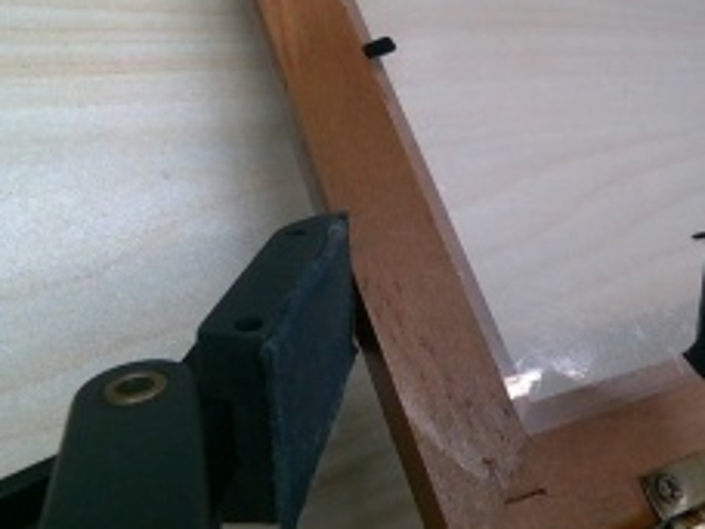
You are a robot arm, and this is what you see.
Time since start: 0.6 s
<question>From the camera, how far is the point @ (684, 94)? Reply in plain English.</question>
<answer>20.2 centimetres.</answer>
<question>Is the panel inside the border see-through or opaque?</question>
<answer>See-through</answer>
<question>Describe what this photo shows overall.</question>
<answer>A brown wooden frame with a clear panel inside it rests on a pale surface with a wood-grain pattern. A dark gripper finger reaches in from the lower left beside the frame. Part of a metal fitting with a screw shows at the lower right.</answer>
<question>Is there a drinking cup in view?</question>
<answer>No, there is no drinking cup in view.</answer>
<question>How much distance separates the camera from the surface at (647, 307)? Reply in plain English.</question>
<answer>Somewhere near 16.7 centimetres.</answer>
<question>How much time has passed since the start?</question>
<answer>0.6 seconds have passed since the start.</answer>
